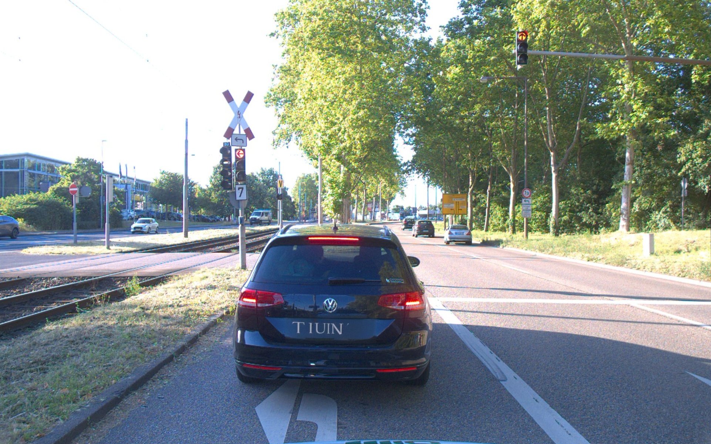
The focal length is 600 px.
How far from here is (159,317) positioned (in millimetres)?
8290

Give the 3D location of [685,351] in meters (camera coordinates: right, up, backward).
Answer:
(3.98, -1.49, -7.18)

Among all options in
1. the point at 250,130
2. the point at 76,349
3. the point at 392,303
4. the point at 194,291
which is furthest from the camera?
the point at 250,130

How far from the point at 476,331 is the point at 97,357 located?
4863mm

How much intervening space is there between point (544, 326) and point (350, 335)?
4.94 metres

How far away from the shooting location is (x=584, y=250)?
82.5 feet

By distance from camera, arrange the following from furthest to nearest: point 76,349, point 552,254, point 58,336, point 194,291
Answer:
point 552,254 → point 194,291 → point 58,336 → point 76,349

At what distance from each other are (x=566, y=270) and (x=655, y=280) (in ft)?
10.6

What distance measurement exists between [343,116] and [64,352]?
2952 cm

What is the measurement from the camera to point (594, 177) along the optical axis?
49.9 m

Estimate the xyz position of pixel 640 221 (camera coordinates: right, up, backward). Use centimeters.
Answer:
(2009, 3, -4208)

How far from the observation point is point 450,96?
4786cm

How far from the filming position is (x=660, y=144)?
36.5 metres

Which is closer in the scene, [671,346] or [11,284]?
[671,346]

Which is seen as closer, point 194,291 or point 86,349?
point 86,349

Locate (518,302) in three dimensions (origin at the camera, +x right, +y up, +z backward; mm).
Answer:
(3095, -1456, -11333)

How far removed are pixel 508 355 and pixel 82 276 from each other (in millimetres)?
12288

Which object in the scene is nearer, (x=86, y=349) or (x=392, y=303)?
(x=392, y=303)

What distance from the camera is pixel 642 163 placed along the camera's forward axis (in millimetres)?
37778

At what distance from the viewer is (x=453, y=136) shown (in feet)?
252

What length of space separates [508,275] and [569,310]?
6.60 meters

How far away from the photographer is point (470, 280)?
599 inches

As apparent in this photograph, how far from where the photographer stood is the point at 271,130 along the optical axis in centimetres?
6262
